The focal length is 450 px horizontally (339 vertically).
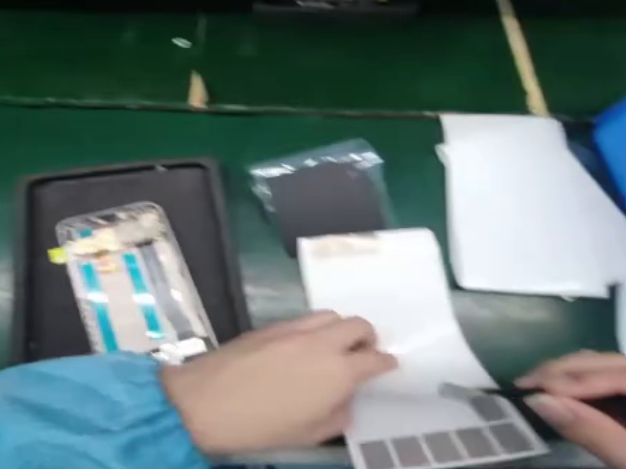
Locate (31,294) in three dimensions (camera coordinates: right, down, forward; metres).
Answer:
(-0.194, 0.055, 0.279)

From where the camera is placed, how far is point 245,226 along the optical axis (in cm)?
34.3

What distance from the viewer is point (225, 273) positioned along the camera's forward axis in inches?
12.29

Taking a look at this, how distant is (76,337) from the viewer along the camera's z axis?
28.6cm

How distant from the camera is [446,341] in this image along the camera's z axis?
0.34 meters

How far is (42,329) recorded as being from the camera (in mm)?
281

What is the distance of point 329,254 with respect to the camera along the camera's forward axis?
1.095 feet

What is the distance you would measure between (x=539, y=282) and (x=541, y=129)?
0.564 ft

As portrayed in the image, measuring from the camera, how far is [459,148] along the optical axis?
39.1 cm

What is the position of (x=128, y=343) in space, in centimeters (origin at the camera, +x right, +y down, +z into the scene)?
(-12.5, 9.7, 28.6)

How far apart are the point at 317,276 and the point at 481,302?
0.12 m

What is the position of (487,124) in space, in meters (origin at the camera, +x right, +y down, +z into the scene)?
(0.142, -0.124, 0.405)

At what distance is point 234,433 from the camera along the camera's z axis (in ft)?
0.70

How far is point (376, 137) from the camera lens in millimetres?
388
